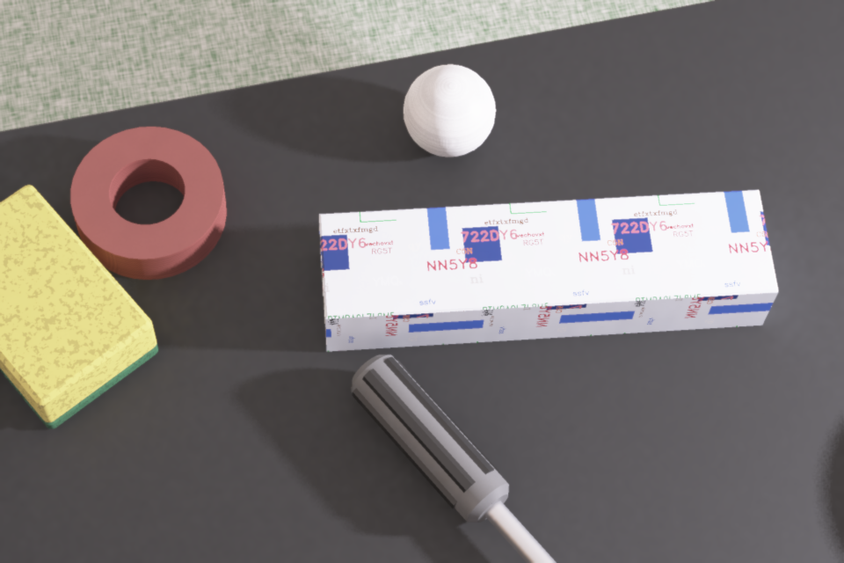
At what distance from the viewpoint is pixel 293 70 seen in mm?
1887

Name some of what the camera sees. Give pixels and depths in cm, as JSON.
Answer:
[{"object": "ball", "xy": [449, 111], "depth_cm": 74.2}, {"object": "screwdriver", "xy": [440, 449], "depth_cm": 68.7}]

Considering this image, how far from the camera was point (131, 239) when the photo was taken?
0.729 meters

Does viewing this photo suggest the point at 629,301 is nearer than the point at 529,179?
Yes

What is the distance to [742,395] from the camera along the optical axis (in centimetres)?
72.7

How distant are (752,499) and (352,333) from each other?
175 millimetres

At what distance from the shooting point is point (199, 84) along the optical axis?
1.876 m

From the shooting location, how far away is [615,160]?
77.6 cm

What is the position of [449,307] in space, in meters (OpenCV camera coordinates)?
(0.011, 0.010, 0.704)

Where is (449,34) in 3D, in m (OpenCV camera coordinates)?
(0.030, -0.270, 1.915)

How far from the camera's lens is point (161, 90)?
187.1 cm

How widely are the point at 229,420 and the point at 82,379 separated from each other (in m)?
0.062

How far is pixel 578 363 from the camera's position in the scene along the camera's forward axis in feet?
2.399

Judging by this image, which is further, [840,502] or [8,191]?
[8,191]

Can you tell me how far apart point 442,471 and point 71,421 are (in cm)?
15.4

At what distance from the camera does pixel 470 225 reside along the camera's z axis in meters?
0.721

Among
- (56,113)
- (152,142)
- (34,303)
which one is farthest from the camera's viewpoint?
(56,113)

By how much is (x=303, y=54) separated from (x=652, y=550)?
1.270m
